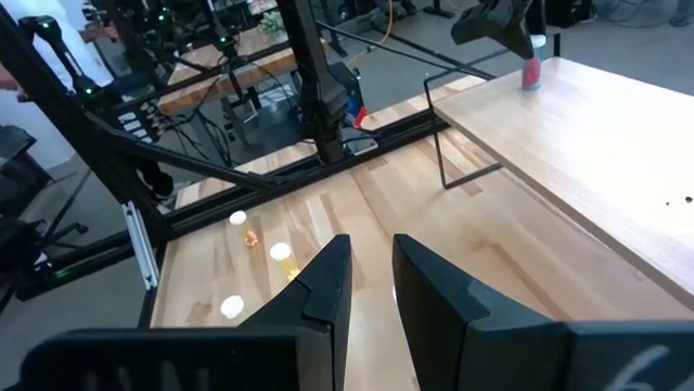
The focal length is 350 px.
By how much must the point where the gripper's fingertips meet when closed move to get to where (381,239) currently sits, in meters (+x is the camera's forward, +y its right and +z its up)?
(0.414, 0.042, -0.048)

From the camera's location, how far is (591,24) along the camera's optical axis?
288.9 centimetres

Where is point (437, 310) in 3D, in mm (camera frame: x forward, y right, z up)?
(71, 19, -23)

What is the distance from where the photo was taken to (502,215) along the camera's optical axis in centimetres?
49.2

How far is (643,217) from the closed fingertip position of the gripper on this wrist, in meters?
0.260

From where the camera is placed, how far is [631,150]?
0.318 meters

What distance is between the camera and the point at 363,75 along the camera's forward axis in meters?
3.515

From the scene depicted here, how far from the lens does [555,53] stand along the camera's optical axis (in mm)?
505

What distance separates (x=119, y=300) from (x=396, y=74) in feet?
10.113

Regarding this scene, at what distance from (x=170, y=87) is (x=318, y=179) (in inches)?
49.32

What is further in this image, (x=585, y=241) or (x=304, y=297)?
(x=585, y=241)

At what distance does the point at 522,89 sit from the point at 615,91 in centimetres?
9.9

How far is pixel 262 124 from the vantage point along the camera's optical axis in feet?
9.098

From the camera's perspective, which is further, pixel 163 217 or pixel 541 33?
pixel 163 217

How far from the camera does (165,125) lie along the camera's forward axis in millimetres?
1642

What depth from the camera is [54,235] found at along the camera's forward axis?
262.0 centimetres

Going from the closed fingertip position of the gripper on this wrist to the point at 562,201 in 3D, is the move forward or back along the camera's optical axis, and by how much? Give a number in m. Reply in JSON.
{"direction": "forward", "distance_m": 0.186}

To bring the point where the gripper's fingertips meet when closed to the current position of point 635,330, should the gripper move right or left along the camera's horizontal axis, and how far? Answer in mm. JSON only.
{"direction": "right", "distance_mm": 19}

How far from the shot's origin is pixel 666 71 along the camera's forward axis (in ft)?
6.810

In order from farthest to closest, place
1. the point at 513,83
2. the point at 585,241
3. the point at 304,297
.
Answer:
the point at 513,83 > the point at 585,241 > the point at 304,297

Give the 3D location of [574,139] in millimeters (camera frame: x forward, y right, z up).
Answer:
(350, 228, 54)

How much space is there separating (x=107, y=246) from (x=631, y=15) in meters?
3.763

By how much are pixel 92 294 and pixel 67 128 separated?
312 mm

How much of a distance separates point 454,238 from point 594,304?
172 mm

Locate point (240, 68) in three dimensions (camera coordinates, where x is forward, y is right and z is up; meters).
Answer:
(1.534, -0.459, 0.543)

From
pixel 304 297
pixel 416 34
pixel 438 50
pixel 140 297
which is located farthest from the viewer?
pixel 416 34

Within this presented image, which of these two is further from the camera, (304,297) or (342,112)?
(342,112)
